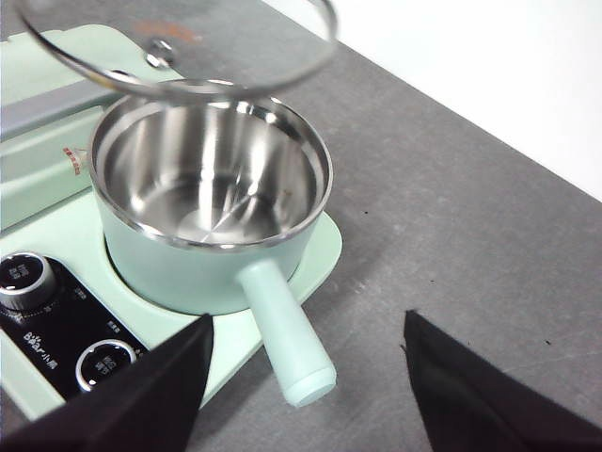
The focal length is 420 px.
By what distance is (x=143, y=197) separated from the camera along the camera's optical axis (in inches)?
13.00

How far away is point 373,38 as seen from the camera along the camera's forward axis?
694mm

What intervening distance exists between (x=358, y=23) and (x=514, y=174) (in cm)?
34.6

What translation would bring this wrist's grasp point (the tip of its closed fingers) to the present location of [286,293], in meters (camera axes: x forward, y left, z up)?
(0.133, 0.014, -0.012)

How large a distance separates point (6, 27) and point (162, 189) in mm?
399

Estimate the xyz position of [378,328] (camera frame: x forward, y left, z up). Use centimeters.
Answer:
(39.6, -6.5, -9.7)

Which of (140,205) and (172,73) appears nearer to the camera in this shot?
(140,205)

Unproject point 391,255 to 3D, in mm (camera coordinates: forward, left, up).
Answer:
(456, -90, -33)

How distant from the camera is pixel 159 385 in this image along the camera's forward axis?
8.6 centimetres

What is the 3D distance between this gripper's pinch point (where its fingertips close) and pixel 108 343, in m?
0.184

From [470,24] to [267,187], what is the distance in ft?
1.429

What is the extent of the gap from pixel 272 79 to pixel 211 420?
0.461 metres

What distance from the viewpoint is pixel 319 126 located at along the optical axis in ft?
1.865

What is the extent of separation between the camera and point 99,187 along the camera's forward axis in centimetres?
24.4

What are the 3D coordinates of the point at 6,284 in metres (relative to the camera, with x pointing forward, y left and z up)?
(0.261, 0.186, -0.037)

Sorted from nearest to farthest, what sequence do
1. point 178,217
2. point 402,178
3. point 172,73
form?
point 178,217
point 172,73
point 402,178

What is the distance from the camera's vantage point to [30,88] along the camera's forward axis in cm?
35.0

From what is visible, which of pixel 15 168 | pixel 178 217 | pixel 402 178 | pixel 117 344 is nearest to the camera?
pixel 117 344

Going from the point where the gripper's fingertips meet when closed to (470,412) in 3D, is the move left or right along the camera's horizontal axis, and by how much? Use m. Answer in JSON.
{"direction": "right", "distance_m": 0.030}

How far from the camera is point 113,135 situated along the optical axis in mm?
288

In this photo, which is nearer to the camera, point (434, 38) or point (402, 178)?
point (402, 178)

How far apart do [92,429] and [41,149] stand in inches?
11.90

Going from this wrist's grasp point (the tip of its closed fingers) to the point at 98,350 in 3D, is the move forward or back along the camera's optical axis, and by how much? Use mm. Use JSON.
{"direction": "forward", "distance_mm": 128}

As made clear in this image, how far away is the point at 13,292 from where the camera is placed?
26.0 centimetres

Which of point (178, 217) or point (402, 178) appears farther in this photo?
point (402, 178)

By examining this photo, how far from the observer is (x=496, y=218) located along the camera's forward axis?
53.6 centimetres

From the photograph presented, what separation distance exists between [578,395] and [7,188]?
0.509 m
